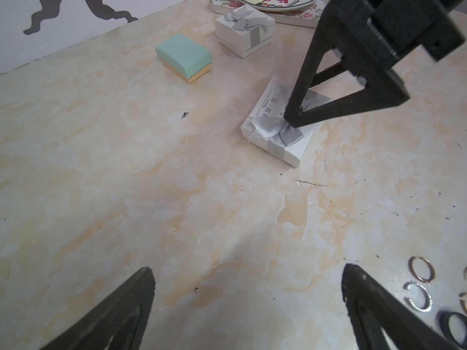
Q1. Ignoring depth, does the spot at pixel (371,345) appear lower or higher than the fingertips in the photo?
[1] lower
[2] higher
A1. [1]

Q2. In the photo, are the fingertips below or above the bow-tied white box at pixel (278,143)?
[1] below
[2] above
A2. [1]

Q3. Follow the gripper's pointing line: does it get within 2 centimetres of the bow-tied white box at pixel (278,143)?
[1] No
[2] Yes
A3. [1]

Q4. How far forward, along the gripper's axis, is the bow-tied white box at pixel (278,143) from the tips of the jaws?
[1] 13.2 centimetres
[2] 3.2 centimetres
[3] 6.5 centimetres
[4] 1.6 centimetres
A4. [1]

